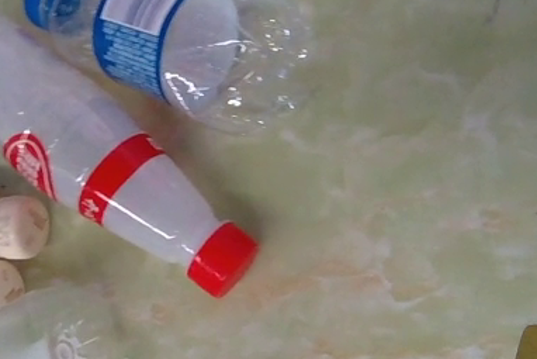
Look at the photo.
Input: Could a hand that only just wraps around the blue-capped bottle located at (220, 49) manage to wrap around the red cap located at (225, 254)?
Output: Yes
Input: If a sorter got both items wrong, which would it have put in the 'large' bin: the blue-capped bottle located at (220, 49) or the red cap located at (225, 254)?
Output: The red cap
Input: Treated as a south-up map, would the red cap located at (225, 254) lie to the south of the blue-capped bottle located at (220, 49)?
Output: No
